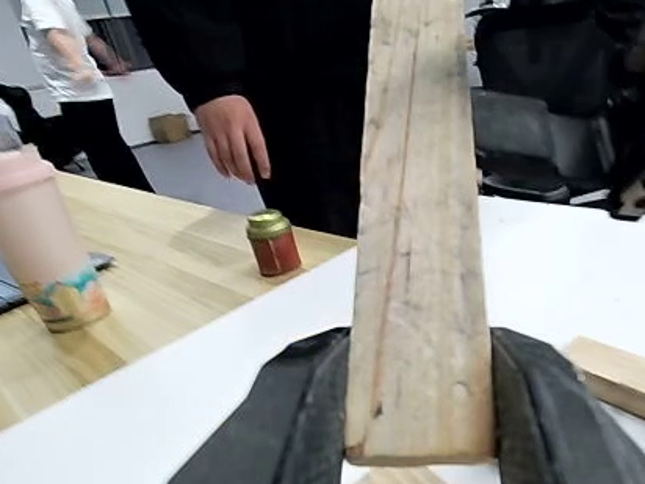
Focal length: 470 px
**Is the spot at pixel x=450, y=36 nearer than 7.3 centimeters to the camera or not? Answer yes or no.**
no

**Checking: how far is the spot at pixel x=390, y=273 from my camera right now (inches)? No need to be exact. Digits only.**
4

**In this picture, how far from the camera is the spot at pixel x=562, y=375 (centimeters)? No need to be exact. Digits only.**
7

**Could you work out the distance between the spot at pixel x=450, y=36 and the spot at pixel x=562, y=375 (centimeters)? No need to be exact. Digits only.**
12

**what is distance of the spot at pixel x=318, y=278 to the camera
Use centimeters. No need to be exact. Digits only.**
52

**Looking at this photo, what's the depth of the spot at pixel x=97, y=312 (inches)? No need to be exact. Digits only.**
22

